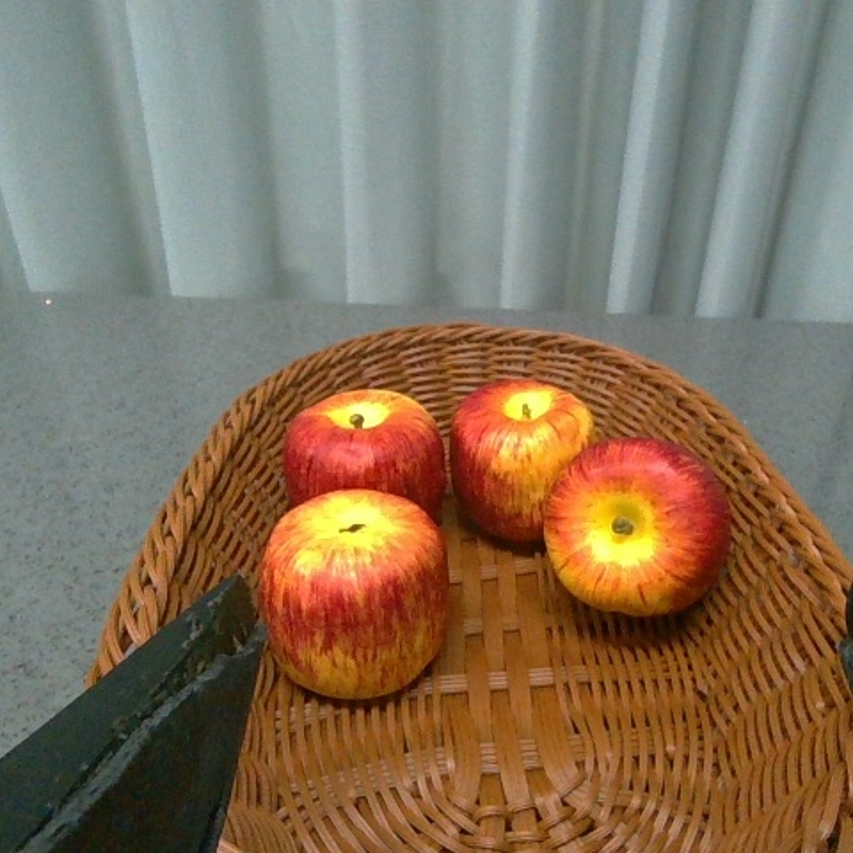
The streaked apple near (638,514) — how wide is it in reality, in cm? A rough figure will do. 7 centimetres
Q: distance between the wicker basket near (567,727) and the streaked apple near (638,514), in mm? 80 millimetres
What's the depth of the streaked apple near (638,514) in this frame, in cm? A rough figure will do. 26 centimetres
